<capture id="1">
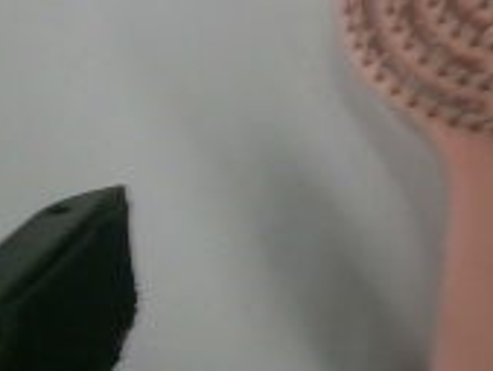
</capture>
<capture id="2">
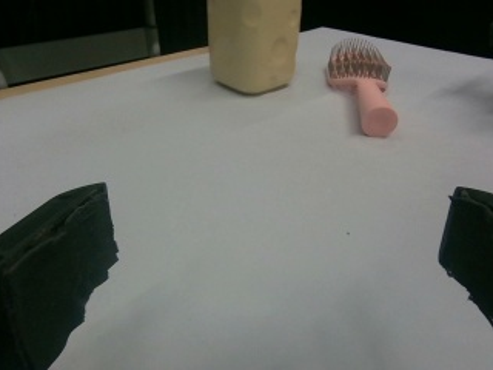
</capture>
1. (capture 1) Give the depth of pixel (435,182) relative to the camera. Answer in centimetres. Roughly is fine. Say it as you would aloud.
fifteen centimetres
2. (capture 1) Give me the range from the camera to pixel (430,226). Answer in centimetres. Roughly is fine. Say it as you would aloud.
fifteen centimetres
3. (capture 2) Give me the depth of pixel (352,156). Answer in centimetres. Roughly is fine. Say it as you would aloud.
twenty-eight centimetres
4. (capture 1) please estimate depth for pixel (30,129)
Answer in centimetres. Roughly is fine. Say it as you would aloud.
seventeen centimetres
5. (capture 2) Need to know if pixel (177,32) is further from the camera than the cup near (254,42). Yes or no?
yes
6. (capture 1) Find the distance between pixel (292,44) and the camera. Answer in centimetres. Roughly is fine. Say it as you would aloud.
sixteen centimetres
